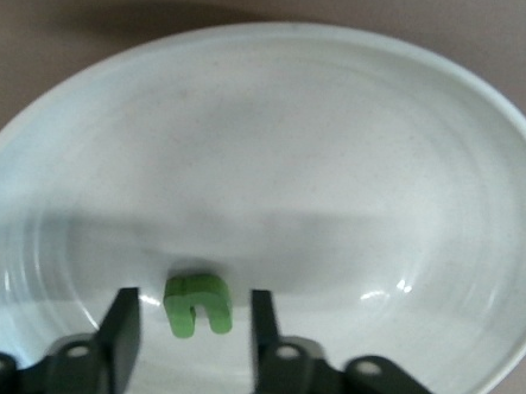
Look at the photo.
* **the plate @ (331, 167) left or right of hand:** right
